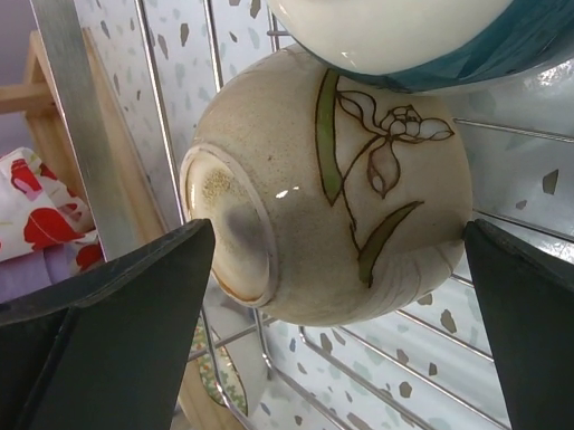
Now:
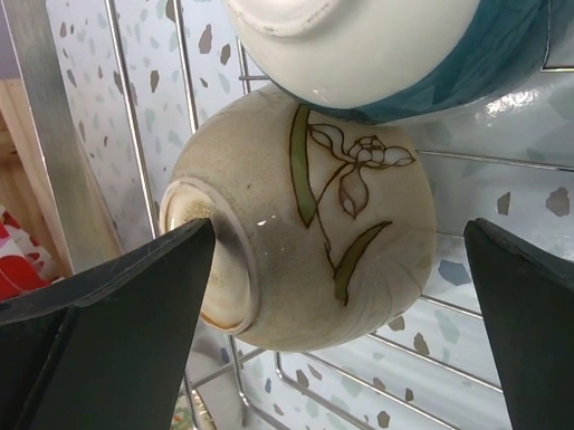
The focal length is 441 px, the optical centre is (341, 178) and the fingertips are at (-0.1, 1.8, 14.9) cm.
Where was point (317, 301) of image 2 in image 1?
[340, 281]
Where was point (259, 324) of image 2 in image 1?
[279, 299]
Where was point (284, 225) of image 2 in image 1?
[306, 201]
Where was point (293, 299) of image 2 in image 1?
[314, 278]
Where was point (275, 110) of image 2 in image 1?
[304, 70]
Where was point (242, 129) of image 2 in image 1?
[266, 92]
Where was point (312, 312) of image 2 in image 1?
[334, 291]
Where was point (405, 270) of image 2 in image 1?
[437, 250]
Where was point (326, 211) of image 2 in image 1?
[353, 189]
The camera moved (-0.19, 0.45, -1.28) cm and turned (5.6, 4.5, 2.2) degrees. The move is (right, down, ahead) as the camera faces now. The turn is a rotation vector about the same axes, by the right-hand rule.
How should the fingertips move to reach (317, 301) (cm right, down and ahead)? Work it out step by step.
In image 1: (340, 281)
Lens distortion: small
Corrected for the turn = (340, 281) rotated by (-5.6, -4.5, -2.2) degrees = (310, 329)
Shift in y = 329 - 301 = 28 px
Pixels from centre = 329 - 178 = 151 px
Depth = (focal length * move down - pixels from centre * move ahead) / shift = (441 * 0.45 - 151 * (-1.28)) / 28 = (198.45 - (-193.28)) / 28 = 391.73 / 28 = 14.0 cm
Right of the camera = (x - centre x) * depth / focal length = (317 - 341) * 14.0 / 441 = -0.8 cm
Down from the camera = (y - centre y) * depth / focal length = (301 - 178) * 14.0 / 441 = 3.9 cm
Offset = (right, down, depth) - fingertips = (-0.8, 3.9, 14.0) - (-0.1, 1.8, 14.9) = (-0.7, 2.1, -0.9) cm
Between the fingers? yes
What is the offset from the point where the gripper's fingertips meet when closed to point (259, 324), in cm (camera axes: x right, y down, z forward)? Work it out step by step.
In image 1: (279, 299)
Lens distortion: small
Corrected for the turn = (279, 299) rotated by (-5.6, -4.5, -2.2) degrees = (246, 352)
Shift in y = 352 - 324 = 28 px
Pixels from centre = 352 - 178 = 174 px
Depth = (focal length * move down - pixels from centre * move ahead) / shift = (441 * 0.45 - 174 * (-1.28)) / 28 = (198.45 - (-222.72)) / 28 = 421.17 / 28 = 15.0 cm
Right of the camera = (x - centre x) * depth / focal length = (259 - 341) * 15.0 / 441 = -2.8 cm
Down from the camera = (y - centre y) * depth / focal length = (324 - 178) * 15.0 / 441 = 5.0 cm
Offset = (right, down, depth) - fingertips = (-2.8, 5.0, 15.0) - (-0.1, 1.8, 14.9) = (-2.7, 3.2, 0.1) cm
Between the fingers? no
